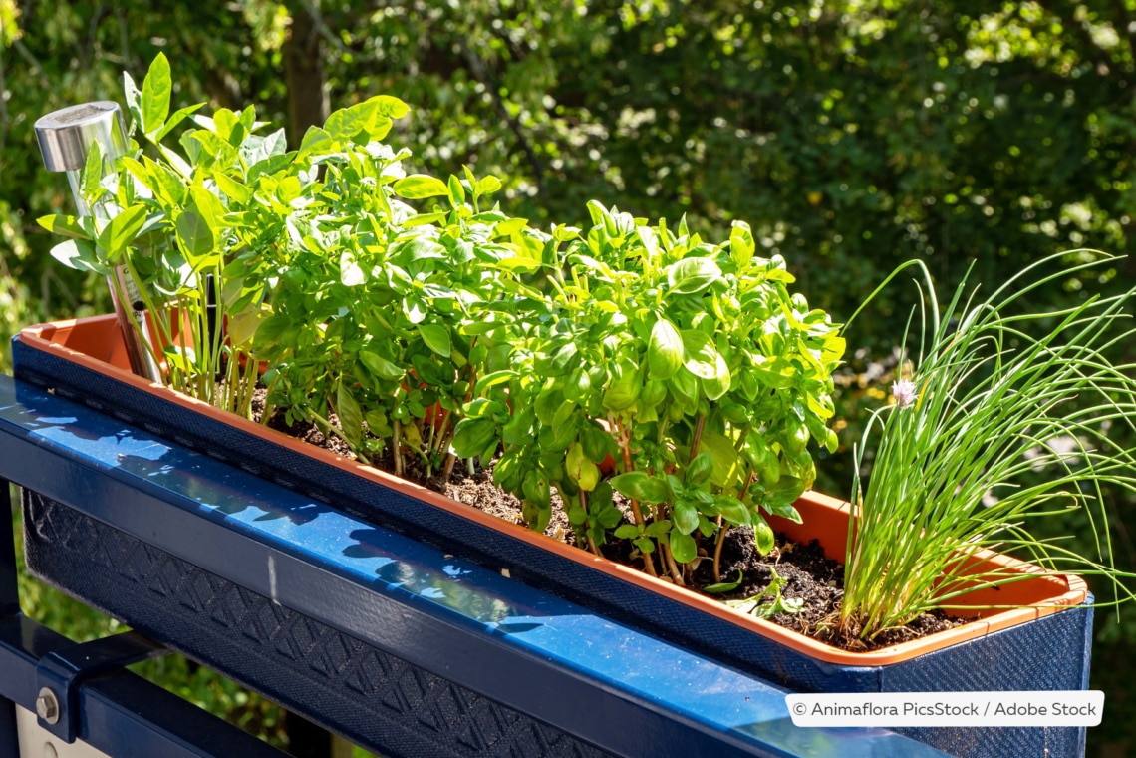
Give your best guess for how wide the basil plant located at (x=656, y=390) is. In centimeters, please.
21.5 cm
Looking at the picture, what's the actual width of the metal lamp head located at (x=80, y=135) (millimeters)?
65 mm
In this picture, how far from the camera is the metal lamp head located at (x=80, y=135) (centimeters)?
136.8 cm
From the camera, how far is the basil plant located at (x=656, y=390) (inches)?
42.6 in
